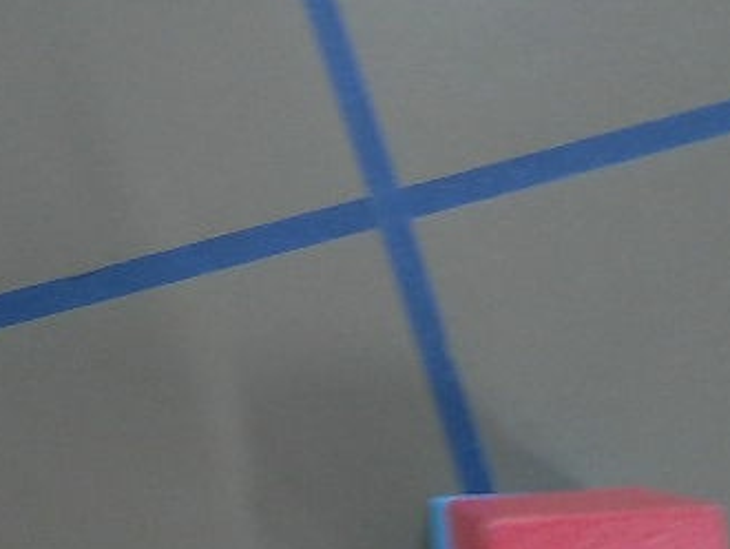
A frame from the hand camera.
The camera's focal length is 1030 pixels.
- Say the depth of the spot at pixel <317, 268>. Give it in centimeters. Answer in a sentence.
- The camera depth at the spot at pixel <317, 268> is 32.6 centimetres.
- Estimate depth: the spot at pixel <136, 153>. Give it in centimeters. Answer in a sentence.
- The camera sees the spot at pixel <136, 153> at a depth of 32.5 centimetres.
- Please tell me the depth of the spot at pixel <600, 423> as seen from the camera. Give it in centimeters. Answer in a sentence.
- Looking through the camera, the spot at pixel <600, 423> is about 32.7 centimetres away.
